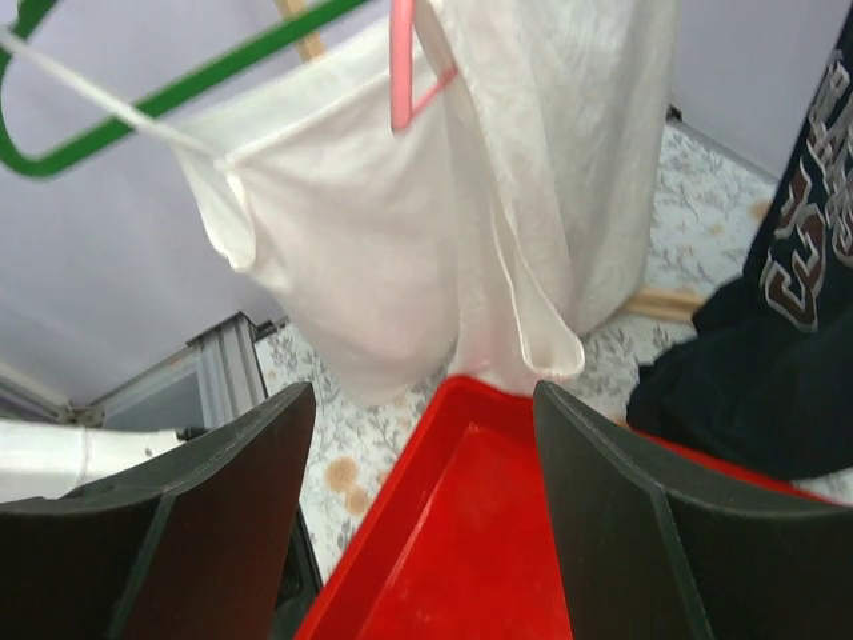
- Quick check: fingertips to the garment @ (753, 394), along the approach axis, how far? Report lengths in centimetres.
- 13.2cm
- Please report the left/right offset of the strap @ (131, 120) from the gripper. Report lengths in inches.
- Left: 6.4in
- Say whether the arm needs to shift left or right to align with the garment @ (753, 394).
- Right
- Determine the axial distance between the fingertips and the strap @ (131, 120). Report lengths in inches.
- 7.4in
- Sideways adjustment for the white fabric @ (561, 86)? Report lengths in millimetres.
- Right: 83mm
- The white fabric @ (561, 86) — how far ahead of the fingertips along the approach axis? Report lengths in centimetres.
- 23.7cm
